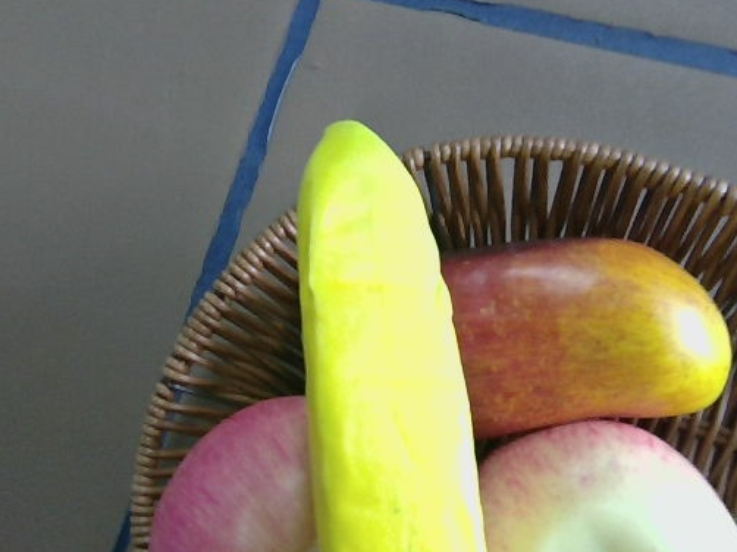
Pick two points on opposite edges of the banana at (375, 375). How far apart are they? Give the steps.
Actual span ≈ 3.5 cm
Opposite edges: (307, 383), (460, 367)
Span in the image = sqrt((460 - 307)^2 + (383 - 367)^2) = 154 px
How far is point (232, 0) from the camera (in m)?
0.29
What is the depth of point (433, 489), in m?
0.14
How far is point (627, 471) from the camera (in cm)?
17.0
